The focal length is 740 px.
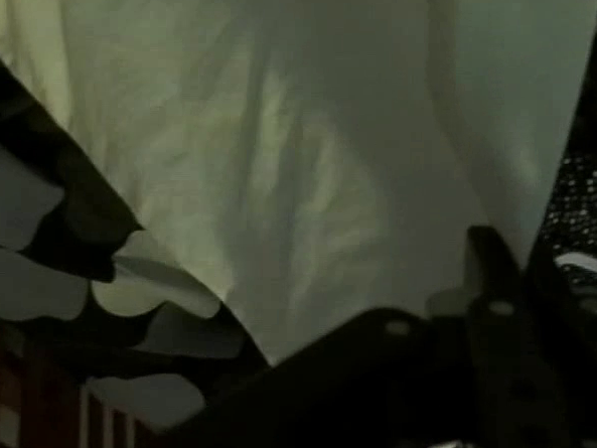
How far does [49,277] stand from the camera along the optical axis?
1.651 ft

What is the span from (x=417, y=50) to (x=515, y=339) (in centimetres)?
8.0

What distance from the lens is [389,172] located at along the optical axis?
174 mm

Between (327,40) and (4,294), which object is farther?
(4,294)

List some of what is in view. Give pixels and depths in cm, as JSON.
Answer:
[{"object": "pillow case", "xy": [279, 78], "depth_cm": 17.9}]

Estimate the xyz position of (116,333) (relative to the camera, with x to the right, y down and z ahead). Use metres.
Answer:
(-0.145, 0.088, 0.616)

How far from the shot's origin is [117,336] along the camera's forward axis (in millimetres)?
618

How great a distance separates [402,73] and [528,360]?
0.09 meters

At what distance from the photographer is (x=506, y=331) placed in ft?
0.38

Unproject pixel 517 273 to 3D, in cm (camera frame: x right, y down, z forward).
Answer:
(4.2, 1.0, 14.0)

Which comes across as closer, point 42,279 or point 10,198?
point 10,198

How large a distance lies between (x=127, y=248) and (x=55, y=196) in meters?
0.09

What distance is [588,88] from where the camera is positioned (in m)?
0.54

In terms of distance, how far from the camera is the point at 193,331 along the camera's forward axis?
0.65m

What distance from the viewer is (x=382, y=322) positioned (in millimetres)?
119

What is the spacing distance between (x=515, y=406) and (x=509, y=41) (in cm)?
9.5

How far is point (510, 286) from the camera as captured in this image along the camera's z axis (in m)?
0.13

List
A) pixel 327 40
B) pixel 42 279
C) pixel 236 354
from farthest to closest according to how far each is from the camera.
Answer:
pixel 236 354 > pixel 42 279 > pixel 327 40
